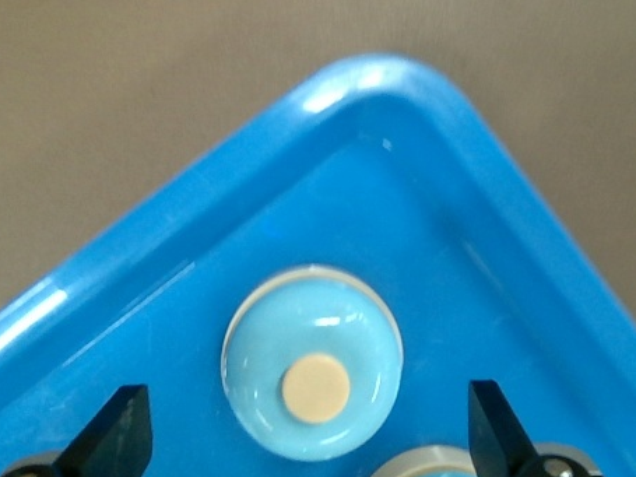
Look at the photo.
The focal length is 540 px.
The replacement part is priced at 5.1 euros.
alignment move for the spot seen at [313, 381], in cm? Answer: 0.1 cm to the right, 0.3 cm up
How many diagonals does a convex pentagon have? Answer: Five diagonals
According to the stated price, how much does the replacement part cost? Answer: The replacement part costs 5.1 euros.
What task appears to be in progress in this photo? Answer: A gripper appears to be handling, or preparing to handle, items in a tray.
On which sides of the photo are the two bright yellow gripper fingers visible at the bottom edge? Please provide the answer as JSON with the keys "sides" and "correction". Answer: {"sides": ["left", "right"], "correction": "The gripper fingers are black, not bright yellow."}
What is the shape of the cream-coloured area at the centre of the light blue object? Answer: Circular
